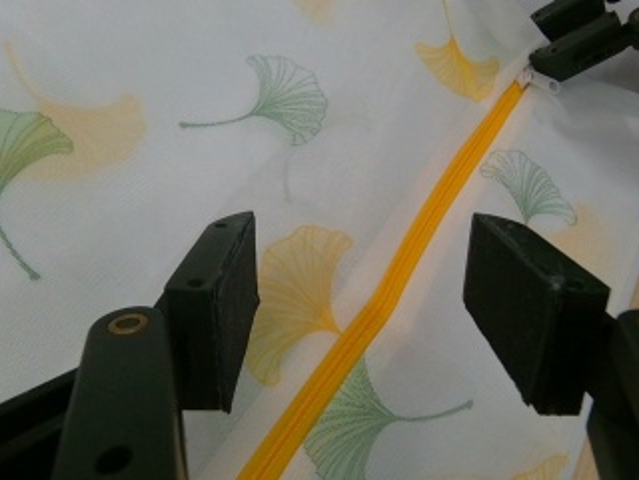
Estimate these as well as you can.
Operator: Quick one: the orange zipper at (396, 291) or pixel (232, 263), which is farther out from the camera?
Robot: the orange zipper at (396, 291)
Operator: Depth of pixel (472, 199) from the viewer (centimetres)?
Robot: about 19.6 cm
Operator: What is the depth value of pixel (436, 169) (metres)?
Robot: about 0.196 m
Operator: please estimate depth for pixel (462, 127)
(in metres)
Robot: about 0.208 m
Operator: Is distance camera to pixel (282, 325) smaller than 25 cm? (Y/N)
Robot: Y
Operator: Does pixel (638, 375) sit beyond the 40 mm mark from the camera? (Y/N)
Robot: Y
